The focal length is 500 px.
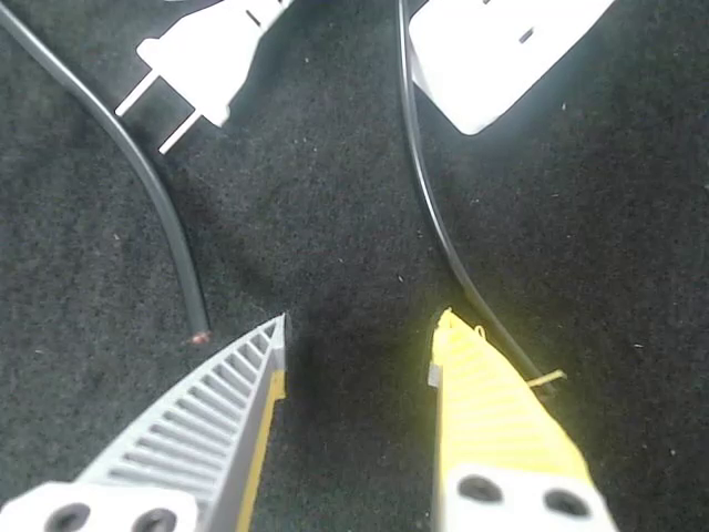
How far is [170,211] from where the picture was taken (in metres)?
0.127

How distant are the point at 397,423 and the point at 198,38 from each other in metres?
0.104

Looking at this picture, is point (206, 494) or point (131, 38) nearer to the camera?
point (206, 494)

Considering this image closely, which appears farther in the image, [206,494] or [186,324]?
[186,324]

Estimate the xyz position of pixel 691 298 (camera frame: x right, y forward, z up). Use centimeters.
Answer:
(9.3, 13.5, -1.1)

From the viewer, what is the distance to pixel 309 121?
0.130m

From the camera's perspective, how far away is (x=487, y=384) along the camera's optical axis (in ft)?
0.329

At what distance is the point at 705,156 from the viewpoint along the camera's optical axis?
0.134 meters

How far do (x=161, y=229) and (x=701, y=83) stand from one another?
0.148m

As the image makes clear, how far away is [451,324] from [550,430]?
0.039m

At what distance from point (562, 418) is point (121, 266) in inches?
4.78

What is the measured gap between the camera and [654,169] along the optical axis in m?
0.134

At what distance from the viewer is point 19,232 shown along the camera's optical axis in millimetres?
128

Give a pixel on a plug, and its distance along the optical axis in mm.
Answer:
(201, 61), 113 mm

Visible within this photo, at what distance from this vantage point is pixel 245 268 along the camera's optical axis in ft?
0.426

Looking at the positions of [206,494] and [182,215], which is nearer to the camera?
[206,494]

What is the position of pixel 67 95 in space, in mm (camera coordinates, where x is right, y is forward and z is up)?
(-69, 128, 41)

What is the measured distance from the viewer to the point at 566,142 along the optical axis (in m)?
0.133
